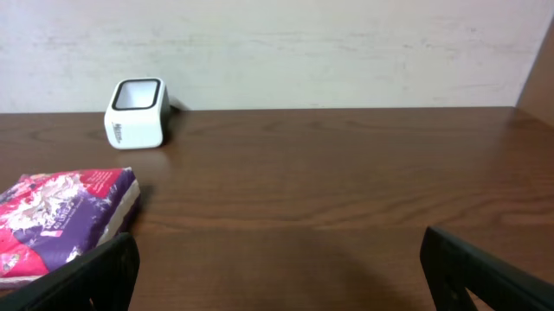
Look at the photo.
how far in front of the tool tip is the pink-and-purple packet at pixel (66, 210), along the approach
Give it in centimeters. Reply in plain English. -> In the gripper's forward direction, the gap from the tips to the pink-and-purple packet at pixel (66, 210) measures 14.4 centimeters.
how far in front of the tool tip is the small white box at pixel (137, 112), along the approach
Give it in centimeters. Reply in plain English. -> In the gripper's forward direction, the gap from the tips to the small white box at pixel (137, 112) measures 36.2 centimeters.
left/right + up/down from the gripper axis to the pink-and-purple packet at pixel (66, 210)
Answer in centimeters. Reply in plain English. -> Aligning the claw with the pink-and-purple packet at pixel (66, 210) in the end effector's frame takes 19.8 centimeters to the left and 8.6 centimeters down.
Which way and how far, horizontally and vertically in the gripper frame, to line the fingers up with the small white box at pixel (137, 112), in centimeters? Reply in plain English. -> The in-plane displacement from the gripper axis to the small white box at pixel (137, 112) amounts to 22.3 centimeters to the left and 5.4 centimeters down.
